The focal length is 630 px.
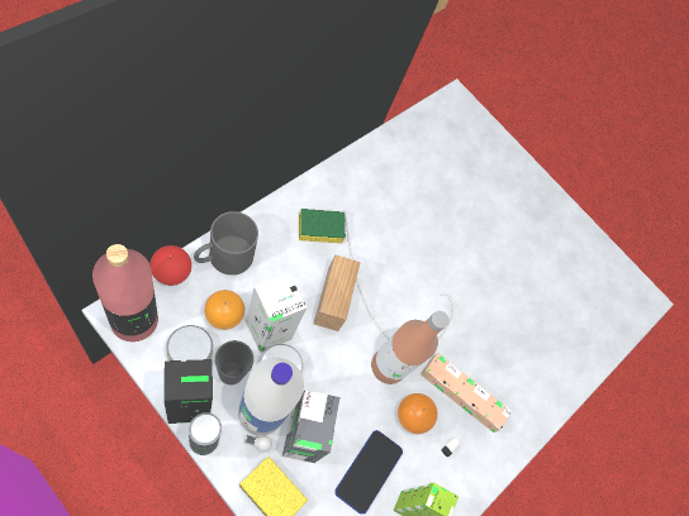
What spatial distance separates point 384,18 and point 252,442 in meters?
0.966

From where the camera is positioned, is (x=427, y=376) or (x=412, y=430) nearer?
(x=412, y=430)

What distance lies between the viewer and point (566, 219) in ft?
5.056

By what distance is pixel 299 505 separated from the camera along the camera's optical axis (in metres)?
1.113

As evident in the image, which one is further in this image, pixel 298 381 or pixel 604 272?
pixel 604 272

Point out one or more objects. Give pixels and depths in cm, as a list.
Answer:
- box [466, 392]: 126.1 cm
- sponge [272, 492]: 111.2 cm
- cup [233, 361]: 121.7 cm

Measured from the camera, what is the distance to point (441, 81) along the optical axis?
2769 mm

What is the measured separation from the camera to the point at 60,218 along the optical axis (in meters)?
1.193

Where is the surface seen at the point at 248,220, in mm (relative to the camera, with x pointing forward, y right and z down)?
(1246, -188, -73)

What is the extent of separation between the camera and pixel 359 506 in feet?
3.793

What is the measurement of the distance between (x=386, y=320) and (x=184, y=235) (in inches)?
24.98

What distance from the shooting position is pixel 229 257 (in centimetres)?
121.5

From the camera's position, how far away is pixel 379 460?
119.8 centimetres

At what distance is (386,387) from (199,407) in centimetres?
39.5

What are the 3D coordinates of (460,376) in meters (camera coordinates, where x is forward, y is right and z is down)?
(1.273, 0.235, 0.240)

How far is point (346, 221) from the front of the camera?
139.9 cm

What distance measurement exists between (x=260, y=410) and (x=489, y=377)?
557 millimetres
